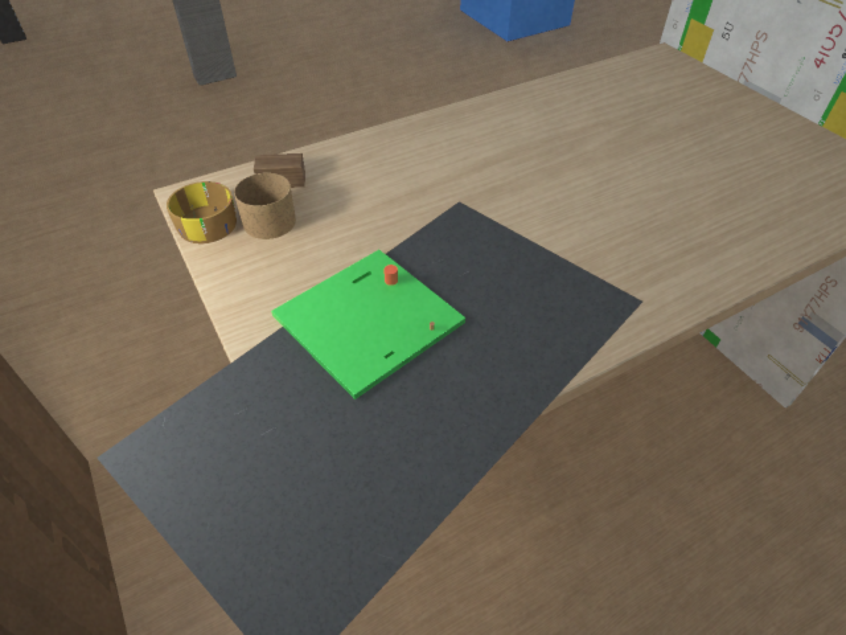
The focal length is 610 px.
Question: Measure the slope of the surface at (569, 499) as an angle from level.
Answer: About 0 deg

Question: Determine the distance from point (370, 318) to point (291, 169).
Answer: About 327mm

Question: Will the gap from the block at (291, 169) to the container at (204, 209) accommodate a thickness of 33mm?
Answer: Yes

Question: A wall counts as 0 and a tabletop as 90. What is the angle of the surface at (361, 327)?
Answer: About 90 deg

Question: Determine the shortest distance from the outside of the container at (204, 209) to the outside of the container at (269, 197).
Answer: About 7mm

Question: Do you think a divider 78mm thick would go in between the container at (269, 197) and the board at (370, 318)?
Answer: Yes

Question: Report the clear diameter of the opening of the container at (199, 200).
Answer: About 87mm

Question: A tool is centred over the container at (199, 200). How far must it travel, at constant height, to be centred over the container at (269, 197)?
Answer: About 94mm

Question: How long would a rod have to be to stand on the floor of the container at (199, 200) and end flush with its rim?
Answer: About 43mm

